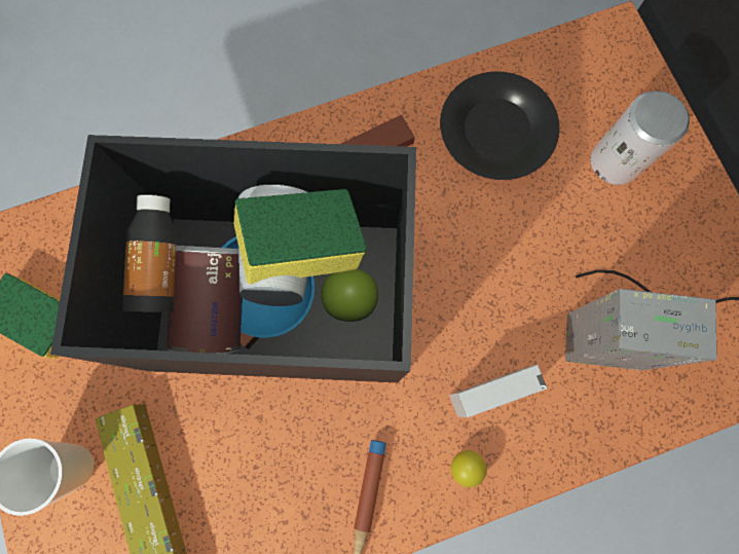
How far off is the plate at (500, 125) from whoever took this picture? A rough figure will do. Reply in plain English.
The distance between the lens and the plate at (500, 125) is 30 in.
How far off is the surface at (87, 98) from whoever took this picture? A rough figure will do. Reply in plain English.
The distance between the lens and the surface at (87, 98) is 59 in.
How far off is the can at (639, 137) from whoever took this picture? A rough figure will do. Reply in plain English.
The distance between the lens and the can at (639, 137) is 25 in.
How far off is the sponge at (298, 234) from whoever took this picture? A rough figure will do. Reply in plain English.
The distance between the lens and the sponge at (298, 234) is 21 in.
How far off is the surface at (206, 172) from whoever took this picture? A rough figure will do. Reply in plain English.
The distance between the lens and the surface at (206, 172) is 23 in.
